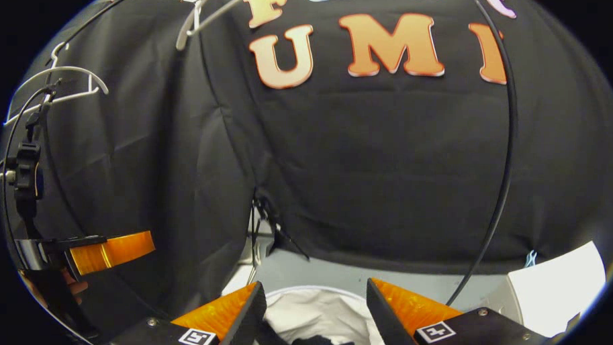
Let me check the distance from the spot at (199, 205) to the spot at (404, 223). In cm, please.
Best guess: 99.5 cm.

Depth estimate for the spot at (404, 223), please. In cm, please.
It's 83.4 cm away.

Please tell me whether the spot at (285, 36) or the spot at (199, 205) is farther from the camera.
The spot at (199, 205), it's more distant.

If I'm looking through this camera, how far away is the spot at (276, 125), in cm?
I'd say 94.9 cm.

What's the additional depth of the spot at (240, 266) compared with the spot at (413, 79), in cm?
By about 49.6 cm.

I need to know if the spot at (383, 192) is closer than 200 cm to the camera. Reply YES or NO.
YES.

